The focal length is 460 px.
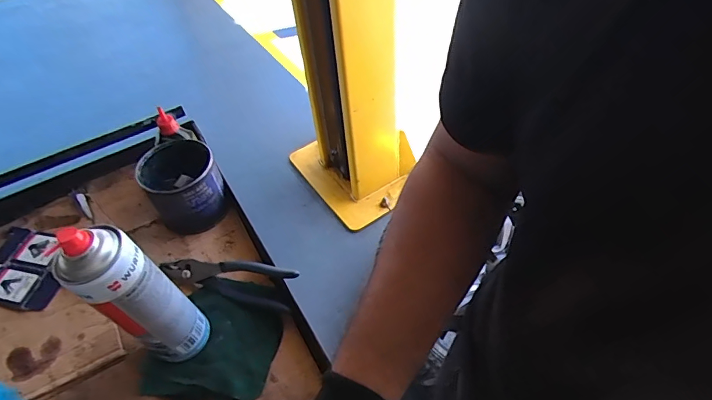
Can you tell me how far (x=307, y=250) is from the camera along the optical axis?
1.58 metres

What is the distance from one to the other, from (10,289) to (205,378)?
323mm

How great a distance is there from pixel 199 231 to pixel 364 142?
917 millimetres

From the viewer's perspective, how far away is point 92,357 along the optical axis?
0.56 metres

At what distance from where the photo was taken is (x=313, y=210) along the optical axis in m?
1.72

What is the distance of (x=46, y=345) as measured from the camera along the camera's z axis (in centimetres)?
57.4

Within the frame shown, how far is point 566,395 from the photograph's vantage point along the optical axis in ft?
1.43

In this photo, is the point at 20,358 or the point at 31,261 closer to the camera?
the point at 20,358

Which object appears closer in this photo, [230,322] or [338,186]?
[230,322]

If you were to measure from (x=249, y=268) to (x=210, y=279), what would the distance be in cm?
6.8

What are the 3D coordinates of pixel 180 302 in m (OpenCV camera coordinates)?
(-0.192, 0.111, 0.502)

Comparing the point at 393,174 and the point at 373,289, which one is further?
the point at 393,174

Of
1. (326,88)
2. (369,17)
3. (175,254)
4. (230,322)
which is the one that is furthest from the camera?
(326,88)

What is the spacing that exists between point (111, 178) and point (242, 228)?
0.24 m

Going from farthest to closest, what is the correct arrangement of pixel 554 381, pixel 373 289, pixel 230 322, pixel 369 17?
1. pixel 369 17
2. pixel 230 322
3. pixel 554 381
4. pixel 373 289

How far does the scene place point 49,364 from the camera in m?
0.56

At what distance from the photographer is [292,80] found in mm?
2603

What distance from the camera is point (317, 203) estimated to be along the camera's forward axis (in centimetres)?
173.9

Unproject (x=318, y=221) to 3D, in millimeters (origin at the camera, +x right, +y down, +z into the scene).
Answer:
(-139, 78, 1692)

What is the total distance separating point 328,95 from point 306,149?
0.31 meters

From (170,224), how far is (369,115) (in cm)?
90.3

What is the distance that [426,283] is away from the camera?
1.267 feet

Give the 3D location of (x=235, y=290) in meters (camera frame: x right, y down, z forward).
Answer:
(-0.153, 0.114, 0.580)
